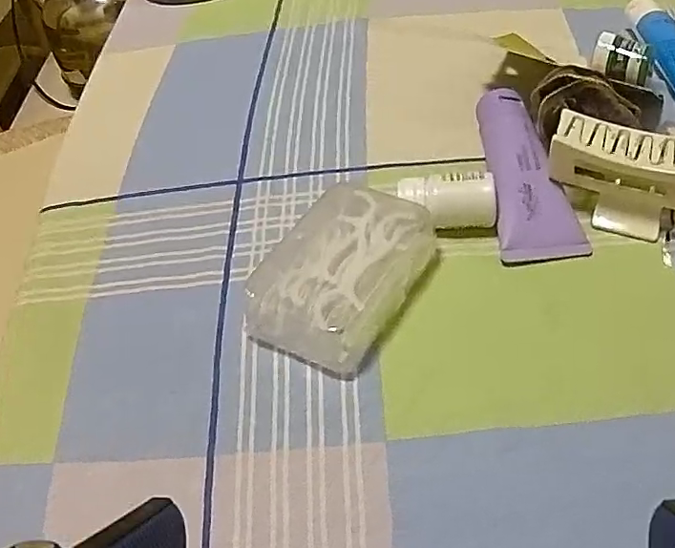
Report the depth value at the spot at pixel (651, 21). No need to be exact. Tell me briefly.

The depth is 417 millimeters.

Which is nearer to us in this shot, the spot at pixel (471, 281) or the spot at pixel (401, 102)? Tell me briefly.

The spot at pixel (471, 281) is closer.

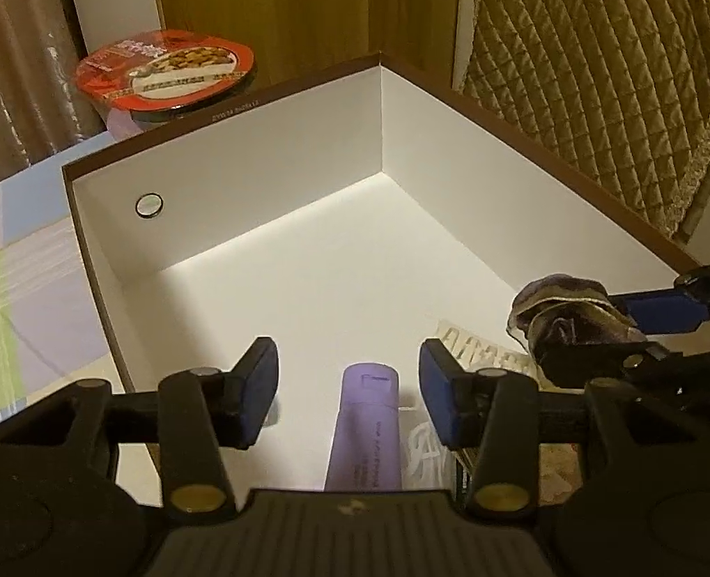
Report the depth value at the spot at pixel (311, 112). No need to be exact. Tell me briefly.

The depth is 350 millimeters.

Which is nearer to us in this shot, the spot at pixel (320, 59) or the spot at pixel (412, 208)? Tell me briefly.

The spot at pixel (412, 208) is closer.

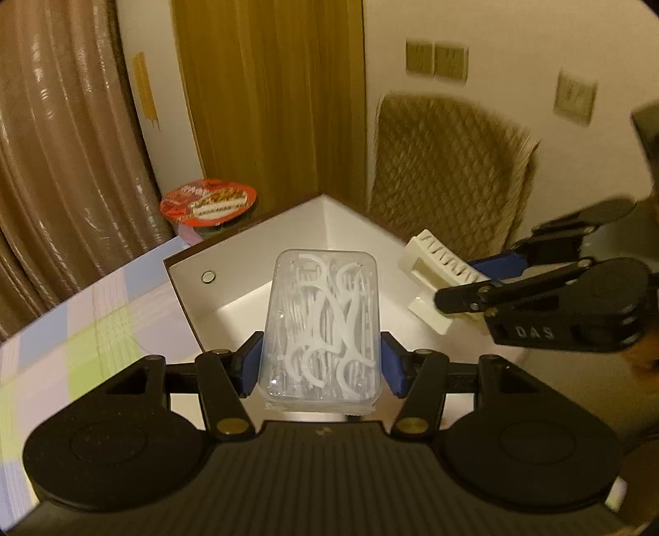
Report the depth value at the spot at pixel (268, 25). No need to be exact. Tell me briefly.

The depth is 490 millimeters.

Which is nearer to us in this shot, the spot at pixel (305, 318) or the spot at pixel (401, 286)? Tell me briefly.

The spot at pixel (305, 318) is closer.

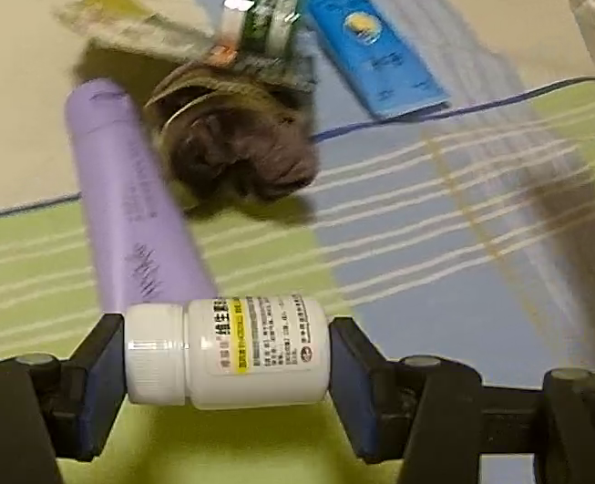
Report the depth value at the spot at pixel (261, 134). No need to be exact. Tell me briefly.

The depth is 223 millimeters.

